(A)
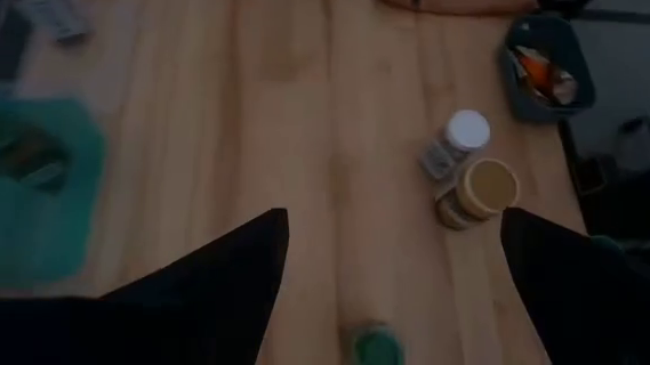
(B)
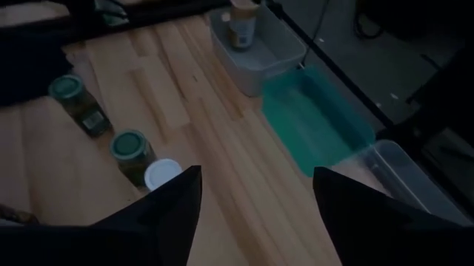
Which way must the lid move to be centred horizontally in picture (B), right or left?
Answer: Right.
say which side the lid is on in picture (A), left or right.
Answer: Right.
